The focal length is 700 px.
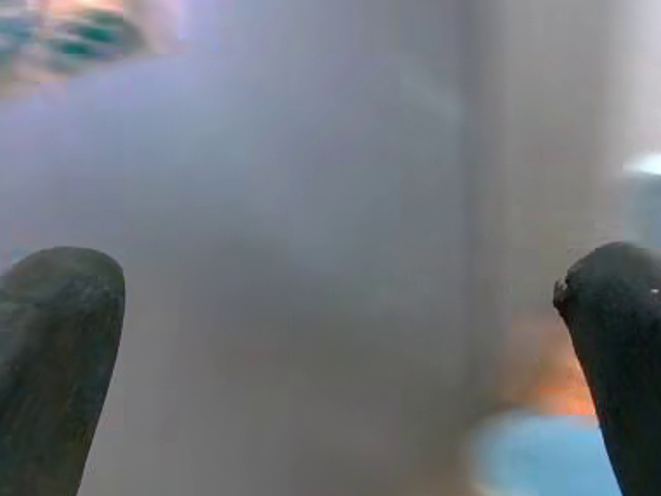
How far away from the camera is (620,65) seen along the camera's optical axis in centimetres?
84.6

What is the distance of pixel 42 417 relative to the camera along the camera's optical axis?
0.071m

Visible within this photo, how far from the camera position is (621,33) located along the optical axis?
83.9cm

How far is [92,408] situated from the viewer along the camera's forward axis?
0.090 m

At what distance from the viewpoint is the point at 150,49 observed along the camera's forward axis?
372 millimetres

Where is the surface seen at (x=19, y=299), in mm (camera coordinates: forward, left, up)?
(75, 34, -6)

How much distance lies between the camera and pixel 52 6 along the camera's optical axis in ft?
1.080

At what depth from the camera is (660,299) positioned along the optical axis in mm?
81

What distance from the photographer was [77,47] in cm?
34.4

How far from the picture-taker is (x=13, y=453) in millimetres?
65
